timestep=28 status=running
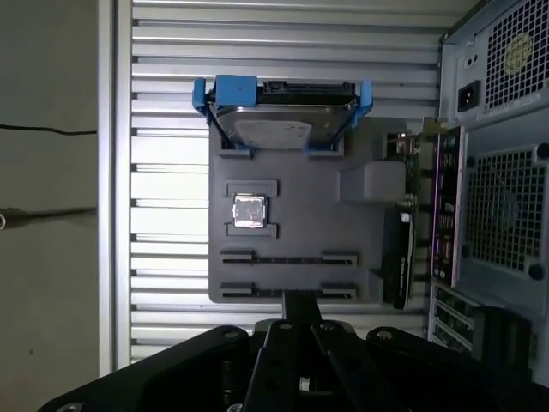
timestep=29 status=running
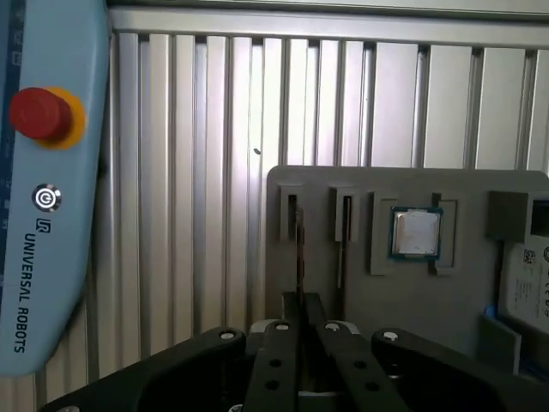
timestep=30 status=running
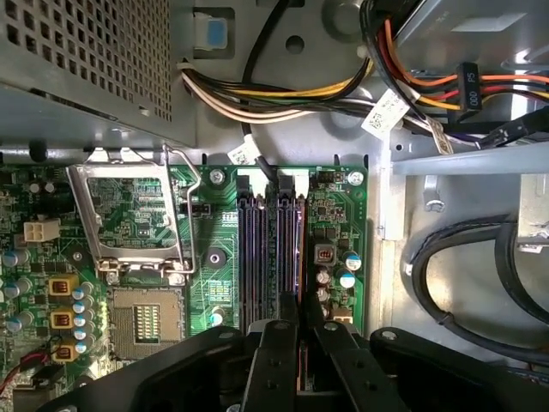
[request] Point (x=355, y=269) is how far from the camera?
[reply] 174 millimeters.
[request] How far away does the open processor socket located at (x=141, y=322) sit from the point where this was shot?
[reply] 185 millimeters.
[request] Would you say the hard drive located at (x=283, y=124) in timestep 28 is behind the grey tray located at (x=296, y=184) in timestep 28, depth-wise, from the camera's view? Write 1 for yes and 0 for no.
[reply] 0
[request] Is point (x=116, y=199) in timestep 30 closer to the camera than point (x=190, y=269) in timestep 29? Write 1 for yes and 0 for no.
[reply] 1
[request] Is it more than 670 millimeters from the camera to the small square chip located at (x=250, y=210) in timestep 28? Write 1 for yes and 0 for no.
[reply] 0
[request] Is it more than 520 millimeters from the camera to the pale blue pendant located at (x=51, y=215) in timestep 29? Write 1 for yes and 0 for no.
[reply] 0
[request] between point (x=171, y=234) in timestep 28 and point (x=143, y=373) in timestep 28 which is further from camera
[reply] Point (x=171, y=234) in timestep 28.
